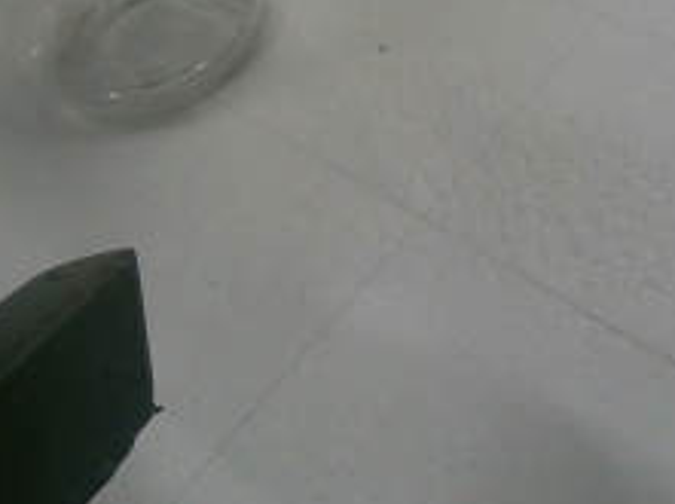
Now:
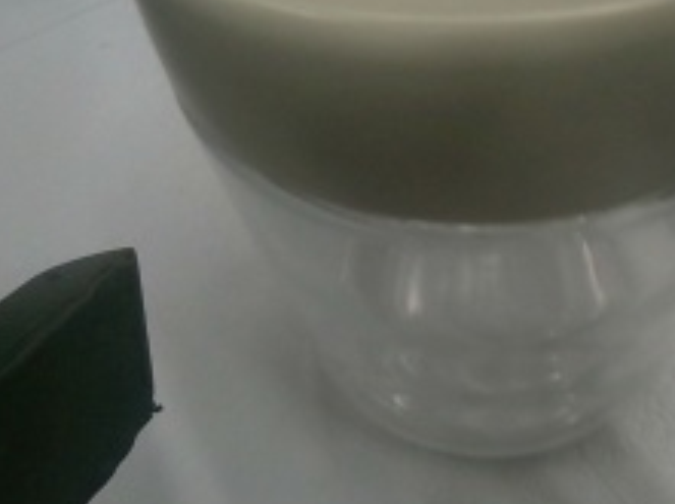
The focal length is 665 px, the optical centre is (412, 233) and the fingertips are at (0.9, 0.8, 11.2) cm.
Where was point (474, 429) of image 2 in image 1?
[165, 95]
